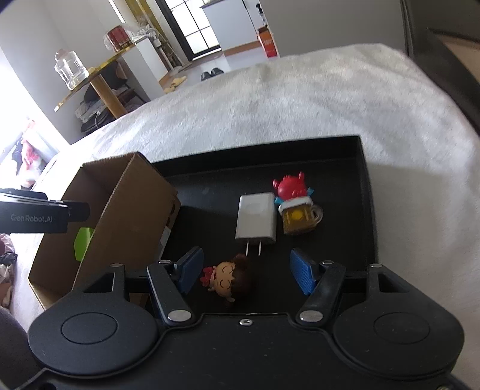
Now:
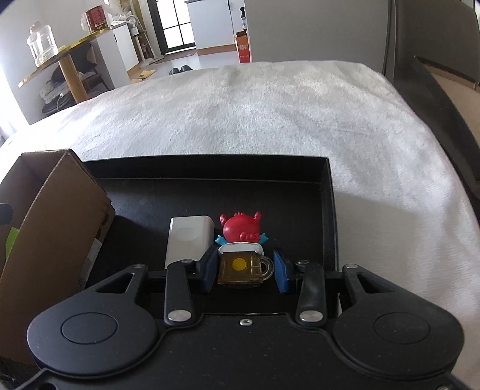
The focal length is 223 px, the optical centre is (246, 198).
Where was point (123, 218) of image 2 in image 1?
[188, 207]
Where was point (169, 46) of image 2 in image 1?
[195, 51]
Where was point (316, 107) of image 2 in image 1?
[345, 91]
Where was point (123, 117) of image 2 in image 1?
[170, 123]
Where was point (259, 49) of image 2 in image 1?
[283, 42]
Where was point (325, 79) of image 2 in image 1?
[349, 64]
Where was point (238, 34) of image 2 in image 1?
[259, 30]
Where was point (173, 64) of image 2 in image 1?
[202, 68]
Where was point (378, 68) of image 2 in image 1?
[398, 45]
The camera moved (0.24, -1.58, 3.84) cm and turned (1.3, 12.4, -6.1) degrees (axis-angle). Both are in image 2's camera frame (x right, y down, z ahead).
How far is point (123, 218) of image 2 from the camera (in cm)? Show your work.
Same point in image 1: (188, 207)
Lens distortion: too large to triangulate
Depth ≈ 21.6 cm
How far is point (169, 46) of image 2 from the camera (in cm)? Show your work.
Same point in image 1: (195, 51)
Lens distortion: too large to triangulate
Depth ≈ 256.8 cm
